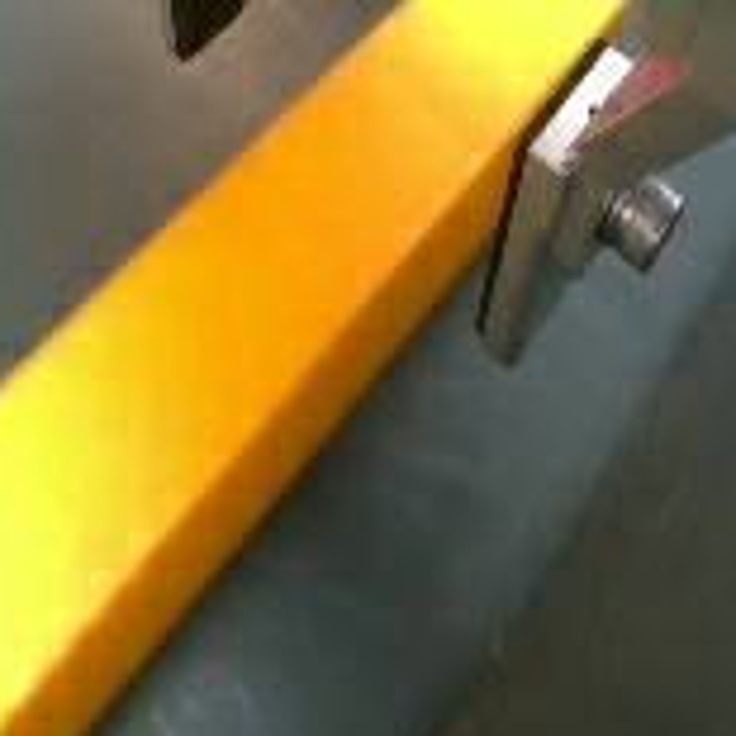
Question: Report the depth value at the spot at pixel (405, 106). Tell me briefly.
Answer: About 0.165 meters.

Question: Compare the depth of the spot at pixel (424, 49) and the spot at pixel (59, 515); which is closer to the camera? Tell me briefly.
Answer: Looks like the spot at pixel (59, 515).

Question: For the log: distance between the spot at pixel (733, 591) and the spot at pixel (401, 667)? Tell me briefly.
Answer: I get 0.063 meters.

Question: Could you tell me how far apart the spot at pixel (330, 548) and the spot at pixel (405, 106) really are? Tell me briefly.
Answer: About 0.075 meters apart.

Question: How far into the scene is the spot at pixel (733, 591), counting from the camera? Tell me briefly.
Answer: The camera is 0.133 meters from the spot at pixel (733, 591).

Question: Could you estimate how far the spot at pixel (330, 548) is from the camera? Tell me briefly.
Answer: It's about 0.164 meters away.

